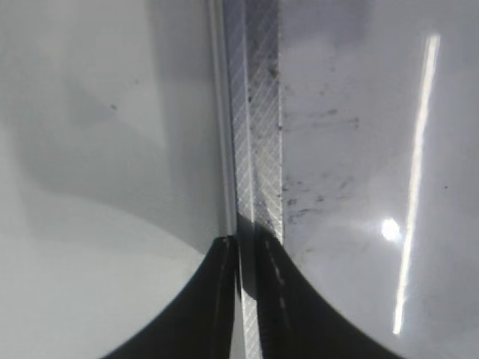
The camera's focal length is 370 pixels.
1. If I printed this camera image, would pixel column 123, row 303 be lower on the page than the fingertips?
Yes.
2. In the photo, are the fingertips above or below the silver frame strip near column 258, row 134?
The fingertips appear below the silver frame strip near column 258, row 134 in the photo.
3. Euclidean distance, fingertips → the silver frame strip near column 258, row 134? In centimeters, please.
Estimated at 4 cm.
